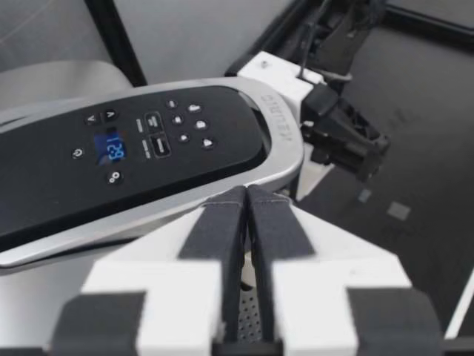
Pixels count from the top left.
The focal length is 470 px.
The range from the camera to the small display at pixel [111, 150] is 29.2 cm.
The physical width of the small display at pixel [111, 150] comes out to 1.8 cm.
